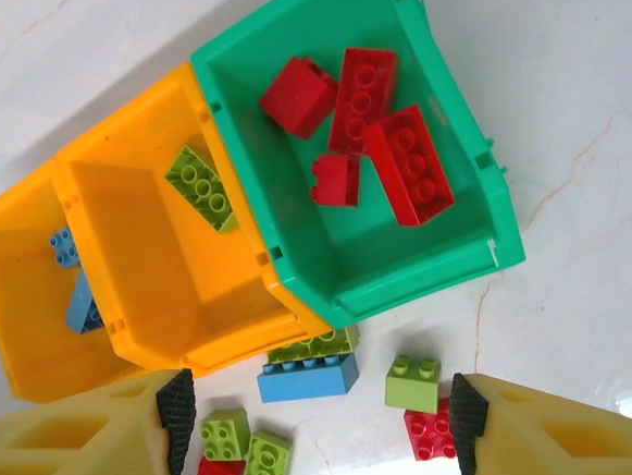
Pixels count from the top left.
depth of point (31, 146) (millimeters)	400
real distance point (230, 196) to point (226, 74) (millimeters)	73
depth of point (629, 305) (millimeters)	242
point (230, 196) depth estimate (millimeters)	241
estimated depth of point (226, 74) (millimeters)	251
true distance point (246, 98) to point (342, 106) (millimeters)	60
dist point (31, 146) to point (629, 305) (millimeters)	492
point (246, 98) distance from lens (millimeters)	263
